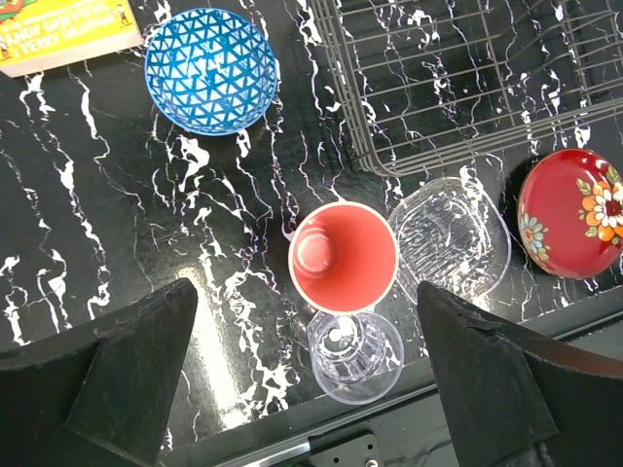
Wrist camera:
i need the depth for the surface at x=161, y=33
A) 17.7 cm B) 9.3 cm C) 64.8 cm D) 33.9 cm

D

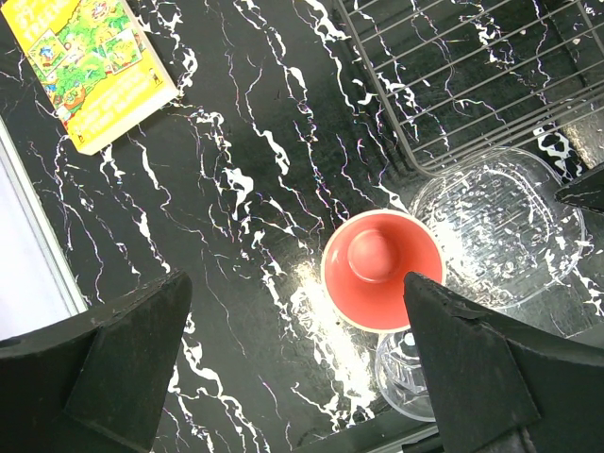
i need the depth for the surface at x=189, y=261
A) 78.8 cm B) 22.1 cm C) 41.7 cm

C

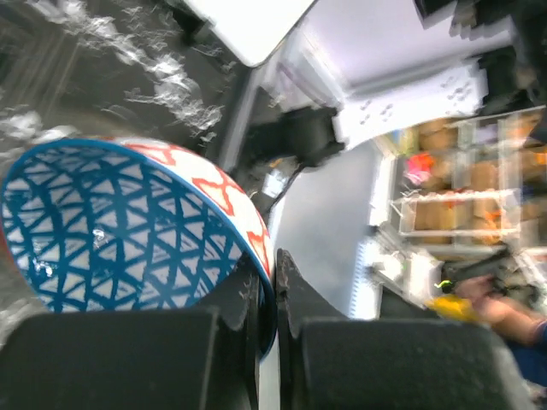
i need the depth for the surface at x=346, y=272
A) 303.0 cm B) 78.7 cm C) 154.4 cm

B

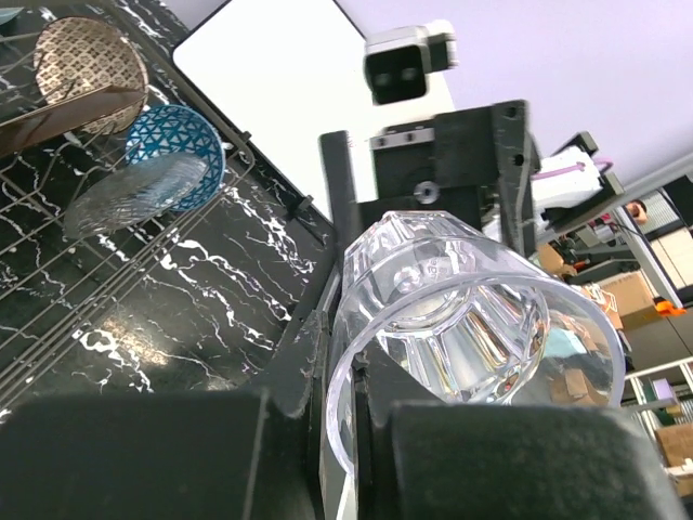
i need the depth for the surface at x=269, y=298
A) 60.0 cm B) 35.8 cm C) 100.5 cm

A

